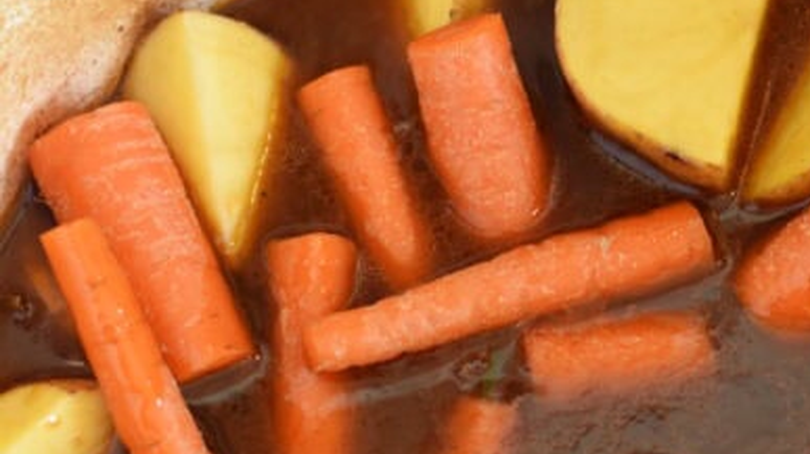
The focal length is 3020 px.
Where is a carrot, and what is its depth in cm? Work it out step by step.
Location: (520, 285)
Edges: (306, 352), (708, 235)
Size in pixels = sqrt((708 - 306)**2 + (352 - 235)**2) = 419 px
True size ~ 8.2 cm
Distance = focal length * true size / size in pixels = 3020 * 8.2 / 419 = 59.1 cm
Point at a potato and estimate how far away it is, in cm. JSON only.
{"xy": [670, 11], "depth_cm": 59.9}
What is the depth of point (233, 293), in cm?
59.6
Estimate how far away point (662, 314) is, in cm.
59.1
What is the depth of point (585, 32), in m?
0.602
